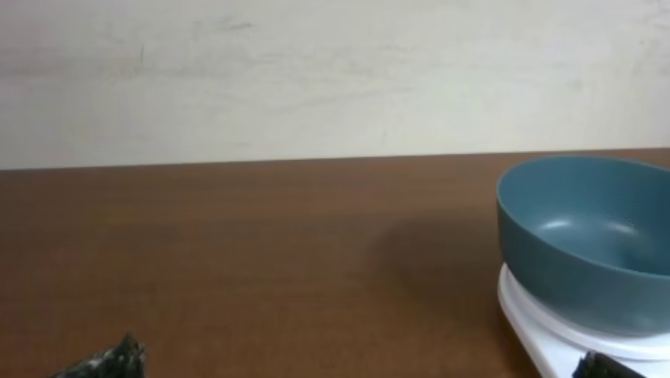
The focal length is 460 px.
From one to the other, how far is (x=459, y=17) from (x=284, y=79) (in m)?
0.229

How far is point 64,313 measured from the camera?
0.368 meters

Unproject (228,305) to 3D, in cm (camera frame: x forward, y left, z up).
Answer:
(37.3, 8.4, -9.4)

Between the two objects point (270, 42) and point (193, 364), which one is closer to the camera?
point (193, 364)

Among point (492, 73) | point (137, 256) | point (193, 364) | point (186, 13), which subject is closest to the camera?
point (193, 364)

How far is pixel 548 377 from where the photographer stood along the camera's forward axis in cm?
28.2

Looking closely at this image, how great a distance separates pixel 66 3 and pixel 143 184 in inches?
8.31

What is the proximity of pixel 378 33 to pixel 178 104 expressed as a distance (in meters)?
0.261

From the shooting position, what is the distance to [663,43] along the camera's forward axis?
0.604 meters

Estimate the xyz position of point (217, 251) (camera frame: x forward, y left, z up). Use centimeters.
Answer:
(44.0, 10.9, -5.9)

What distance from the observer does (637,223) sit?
1.183 feet

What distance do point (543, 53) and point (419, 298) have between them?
404mm

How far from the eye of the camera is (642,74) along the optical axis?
0.621m

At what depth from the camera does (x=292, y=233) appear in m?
0.469

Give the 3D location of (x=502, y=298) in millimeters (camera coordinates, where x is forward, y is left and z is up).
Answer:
(348, -130, -85)

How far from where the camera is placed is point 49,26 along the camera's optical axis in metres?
0.541

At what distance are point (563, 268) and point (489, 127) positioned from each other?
0.406m

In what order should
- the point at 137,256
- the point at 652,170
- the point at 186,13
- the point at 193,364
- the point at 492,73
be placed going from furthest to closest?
the point at 492,73 > the point at 186,13 > the point at 137,256 > the point at 652,170 > the point at 193,364

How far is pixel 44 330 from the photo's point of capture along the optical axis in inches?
13.81

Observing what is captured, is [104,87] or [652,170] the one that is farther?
[104,87]

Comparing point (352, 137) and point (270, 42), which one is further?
point (352, 137)

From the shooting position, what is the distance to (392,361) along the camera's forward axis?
12.47 inches

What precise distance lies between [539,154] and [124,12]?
559 millimetres
